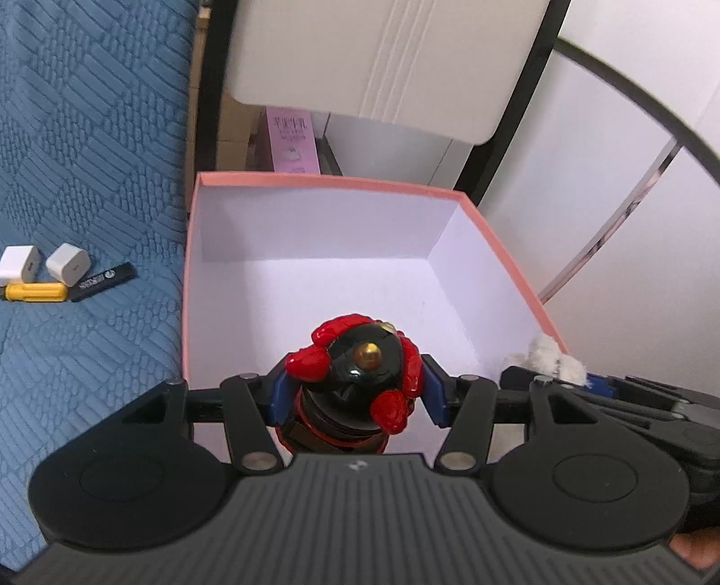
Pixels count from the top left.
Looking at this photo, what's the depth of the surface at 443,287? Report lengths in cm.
46 cm.
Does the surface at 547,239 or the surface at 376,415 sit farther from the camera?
The surface at 547,239.
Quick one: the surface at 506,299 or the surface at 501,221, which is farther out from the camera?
The surface at 501,221.
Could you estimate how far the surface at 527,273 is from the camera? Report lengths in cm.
44 cm.
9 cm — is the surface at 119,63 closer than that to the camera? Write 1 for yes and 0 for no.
0
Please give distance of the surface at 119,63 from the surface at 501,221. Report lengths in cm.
52 cm.
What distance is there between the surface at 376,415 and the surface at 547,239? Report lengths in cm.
39 cm.
